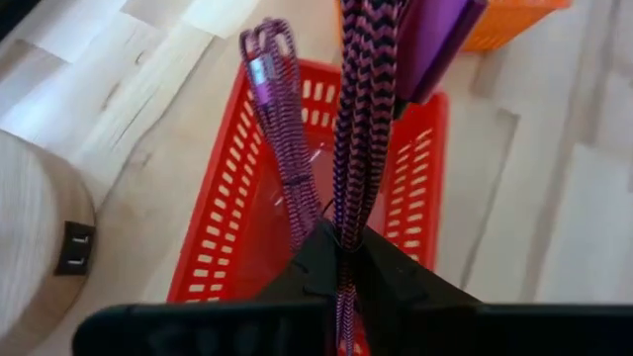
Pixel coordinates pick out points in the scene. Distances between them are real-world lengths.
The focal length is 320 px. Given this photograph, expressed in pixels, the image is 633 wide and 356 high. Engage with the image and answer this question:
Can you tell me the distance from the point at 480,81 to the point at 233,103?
0.188m

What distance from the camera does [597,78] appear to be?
25.1 cm

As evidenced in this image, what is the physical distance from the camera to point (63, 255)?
0.544 ft

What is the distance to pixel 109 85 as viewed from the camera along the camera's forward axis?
221mm

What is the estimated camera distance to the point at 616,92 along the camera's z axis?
0.815 ft

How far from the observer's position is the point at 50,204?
0.166 meters

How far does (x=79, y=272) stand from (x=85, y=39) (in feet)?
0.547

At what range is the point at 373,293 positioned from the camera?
77mm

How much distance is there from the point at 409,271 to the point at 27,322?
0.624 ft

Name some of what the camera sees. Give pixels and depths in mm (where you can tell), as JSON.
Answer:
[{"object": "purple braided usb cable", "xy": [361, 119]}, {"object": "red basket", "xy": [232, 248], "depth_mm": 184}]

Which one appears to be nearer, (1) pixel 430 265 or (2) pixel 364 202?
(2) pixel 364 202

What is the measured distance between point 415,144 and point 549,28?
18.8 cm

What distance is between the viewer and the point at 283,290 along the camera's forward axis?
0.207ft

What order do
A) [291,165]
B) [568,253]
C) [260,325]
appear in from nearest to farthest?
[260,325] < [291,165] < [568,253]

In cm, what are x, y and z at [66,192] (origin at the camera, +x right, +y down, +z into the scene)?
(-14.1, 0.7, 17.7)

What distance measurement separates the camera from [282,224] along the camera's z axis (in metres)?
0.200

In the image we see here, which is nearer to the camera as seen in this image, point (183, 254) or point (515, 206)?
point (183, 254)

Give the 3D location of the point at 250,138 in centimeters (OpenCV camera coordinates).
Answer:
(-4.0, -2.4, 18.7)
